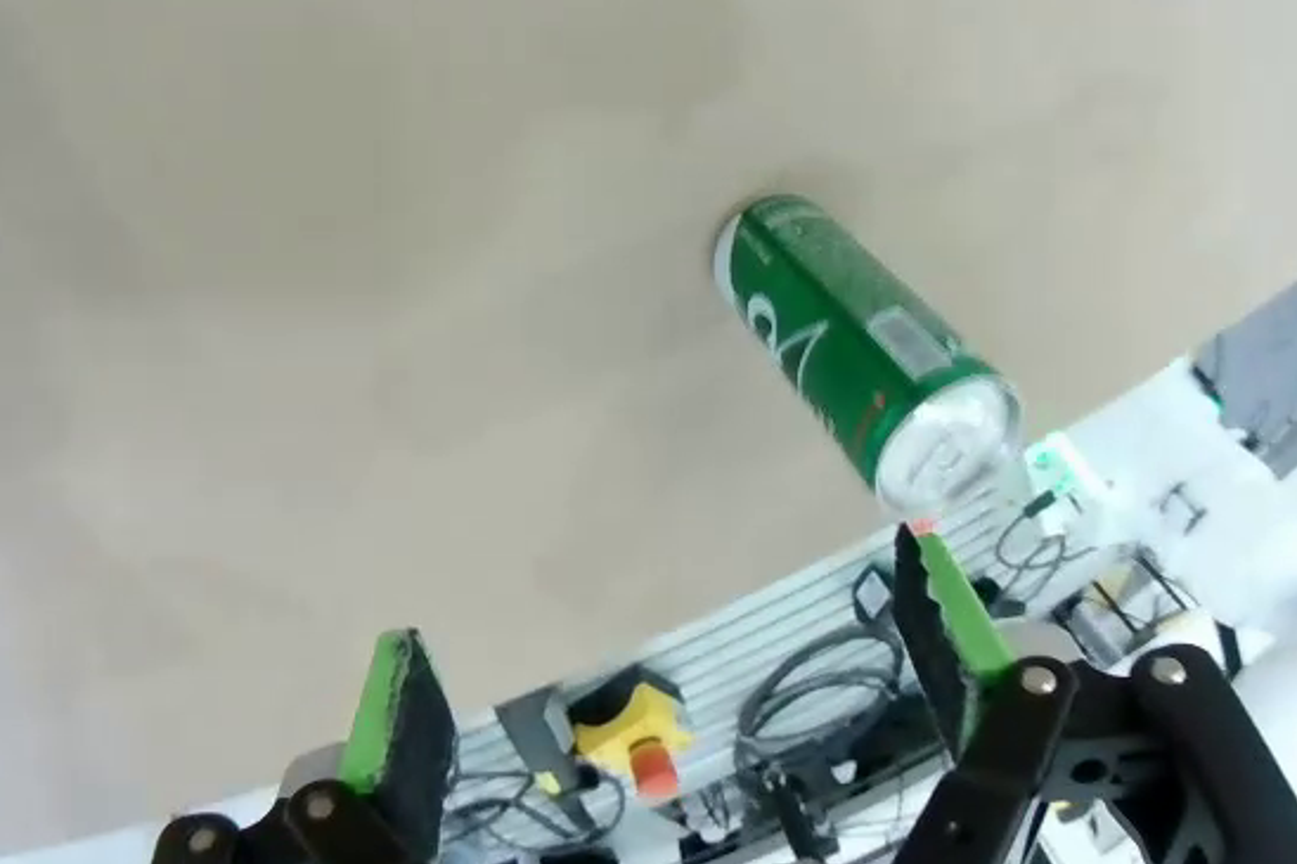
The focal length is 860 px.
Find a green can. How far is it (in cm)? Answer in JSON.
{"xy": [924, 417], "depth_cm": 22.3}
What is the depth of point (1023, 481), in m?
0.679
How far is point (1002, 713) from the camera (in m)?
0.087
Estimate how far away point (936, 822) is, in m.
0.074
